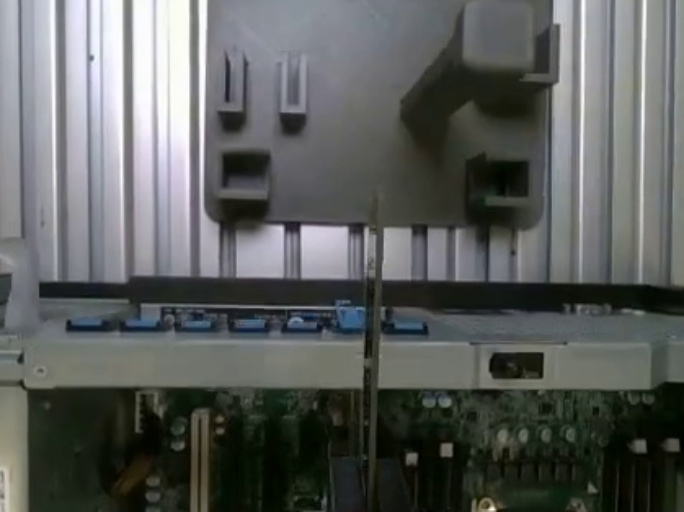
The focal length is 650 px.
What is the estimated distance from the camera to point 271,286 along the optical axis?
379 mm

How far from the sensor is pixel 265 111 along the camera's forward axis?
384mm

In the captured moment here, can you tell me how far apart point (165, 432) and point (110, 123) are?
0.187 m

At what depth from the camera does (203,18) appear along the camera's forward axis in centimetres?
38.8

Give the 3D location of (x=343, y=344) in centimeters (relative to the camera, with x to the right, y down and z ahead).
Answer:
(0.0, 3.1, 22.5)

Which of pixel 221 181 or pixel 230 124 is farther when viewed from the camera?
pixel 230 124

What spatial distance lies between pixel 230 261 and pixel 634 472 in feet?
0.910

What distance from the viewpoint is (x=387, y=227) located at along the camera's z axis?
39.9 cm

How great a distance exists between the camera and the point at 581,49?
1.356ft

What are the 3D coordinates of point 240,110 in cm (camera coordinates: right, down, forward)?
(-5.7, -8.2, 36.5)

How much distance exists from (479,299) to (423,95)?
0.127 metres

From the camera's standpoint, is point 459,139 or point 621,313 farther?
point 459,139

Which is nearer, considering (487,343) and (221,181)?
(487,343)

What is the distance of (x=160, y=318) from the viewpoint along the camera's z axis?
36.4 centimetres

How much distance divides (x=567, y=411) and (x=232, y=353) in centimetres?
25.0

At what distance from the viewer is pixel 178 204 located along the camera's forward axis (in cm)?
38.7

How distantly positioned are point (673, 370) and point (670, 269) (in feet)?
0.612

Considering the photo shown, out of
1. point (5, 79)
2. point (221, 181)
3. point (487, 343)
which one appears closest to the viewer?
point (487, 343)

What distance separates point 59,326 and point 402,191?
22.0 cm

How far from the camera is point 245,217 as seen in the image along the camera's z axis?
1.270ft

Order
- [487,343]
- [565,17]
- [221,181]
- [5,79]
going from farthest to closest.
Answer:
[565,17] > [5,79] > [221,181] > [487,343]

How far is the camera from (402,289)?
386 millimetres

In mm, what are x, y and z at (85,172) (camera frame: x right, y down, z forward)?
(-154, -50, 381)
